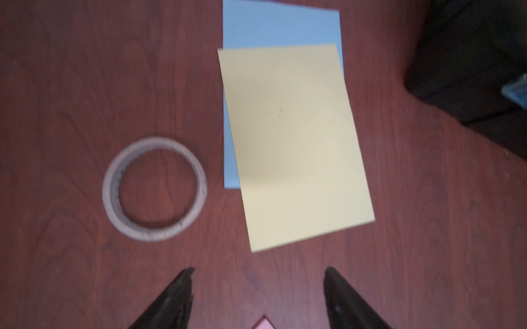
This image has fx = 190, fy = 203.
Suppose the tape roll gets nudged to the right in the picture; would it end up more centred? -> yes
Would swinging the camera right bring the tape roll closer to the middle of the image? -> no
